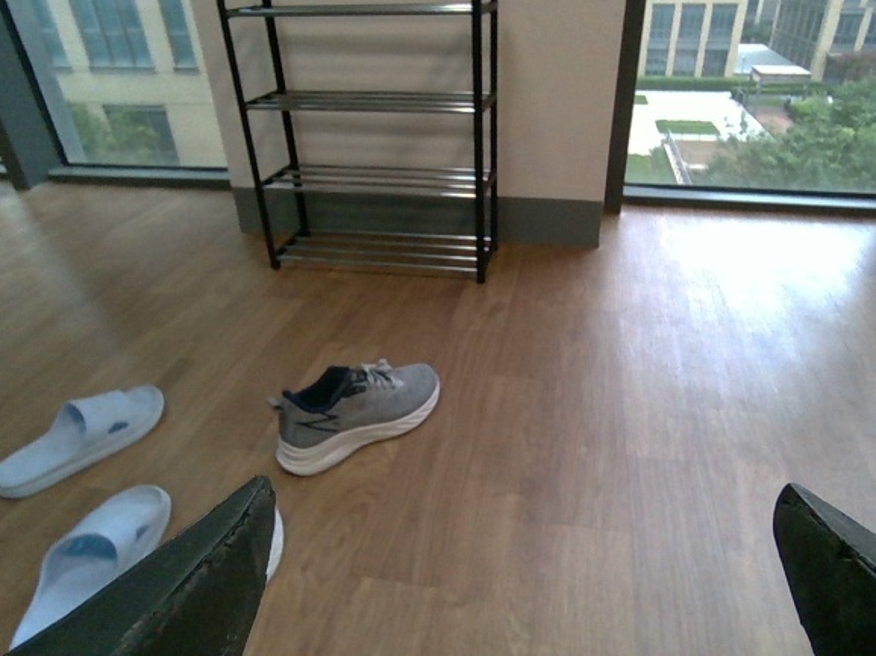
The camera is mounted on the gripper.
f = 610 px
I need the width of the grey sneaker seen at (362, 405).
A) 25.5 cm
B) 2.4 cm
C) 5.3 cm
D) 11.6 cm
D
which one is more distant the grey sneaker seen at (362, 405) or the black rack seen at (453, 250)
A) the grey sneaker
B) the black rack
B
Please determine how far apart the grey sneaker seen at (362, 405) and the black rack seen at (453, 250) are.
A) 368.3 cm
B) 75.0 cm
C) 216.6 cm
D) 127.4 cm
B
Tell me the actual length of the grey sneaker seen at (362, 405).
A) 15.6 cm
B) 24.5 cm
B
